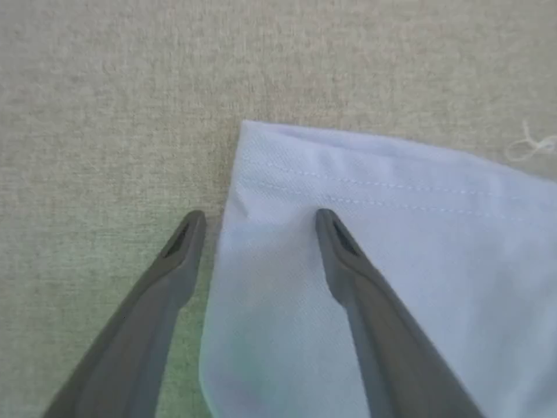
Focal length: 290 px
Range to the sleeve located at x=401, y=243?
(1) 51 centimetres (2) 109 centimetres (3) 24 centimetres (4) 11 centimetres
4
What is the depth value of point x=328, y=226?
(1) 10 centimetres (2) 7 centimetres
1
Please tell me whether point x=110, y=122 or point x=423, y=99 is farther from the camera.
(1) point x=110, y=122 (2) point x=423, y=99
2
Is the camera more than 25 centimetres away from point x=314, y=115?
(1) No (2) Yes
1
